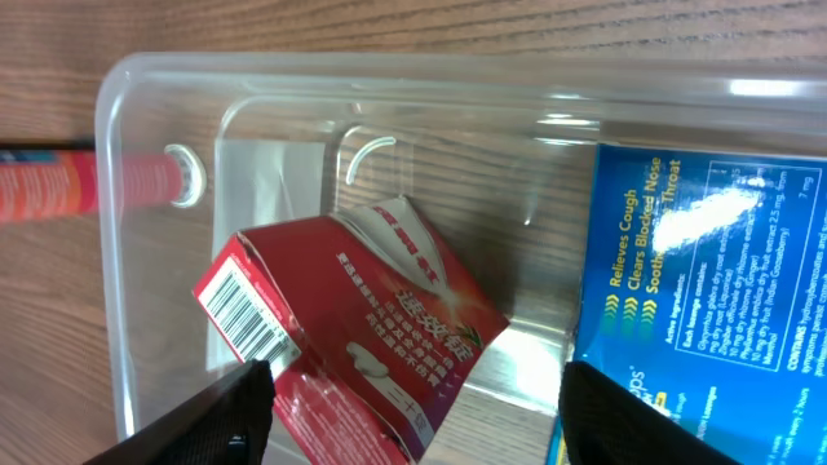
Question: Determine if the end effector, advanced 4 centimetres along its pointing direction, would still be short of the red box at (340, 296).
Answer: no

Question: I want to touch the container at (323, 133). How should I move, in my own frame in centimetres? Answer in a sentence.
Answer: Move 4.2 centimetres to the left, 3.0 centimetres up and 12.8 centimetres forward.

Question: Determine the vertical component, in the gripper camera image, of the red box's offset from the gripper's pointing line. Measure in centimetres. Tell me briefly.
Answer: Just 0.6 centimetres up.

